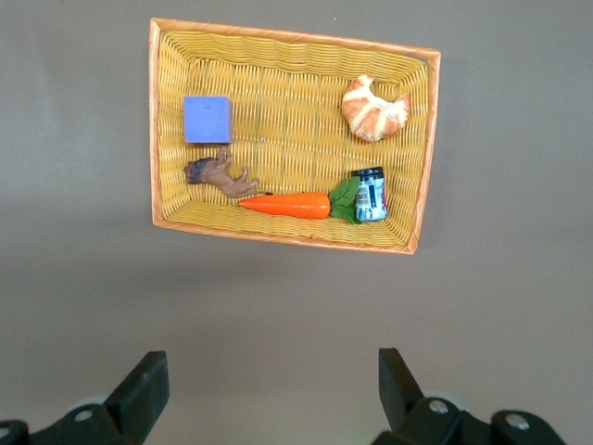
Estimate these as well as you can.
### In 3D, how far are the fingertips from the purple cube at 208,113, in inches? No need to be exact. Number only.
16

